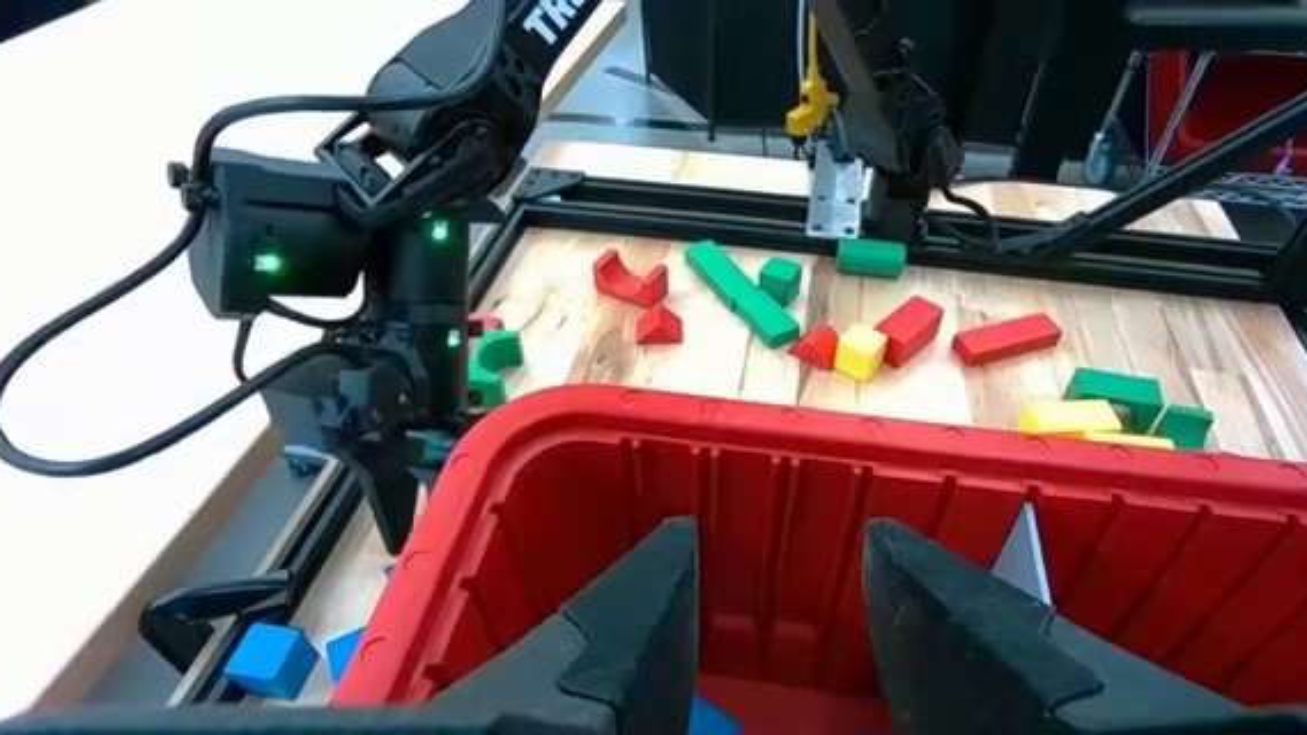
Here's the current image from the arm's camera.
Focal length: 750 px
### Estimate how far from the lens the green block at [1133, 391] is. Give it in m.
about 0.559 m

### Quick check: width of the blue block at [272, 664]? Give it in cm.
about 4.0 cm

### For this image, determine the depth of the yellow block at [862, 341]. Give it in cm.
about 59.3 cm

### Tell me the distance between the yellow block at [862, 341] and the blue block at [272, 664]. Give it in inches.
about 17.8 in

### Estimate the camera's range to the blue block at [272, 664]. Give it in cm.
about 40.1 cm

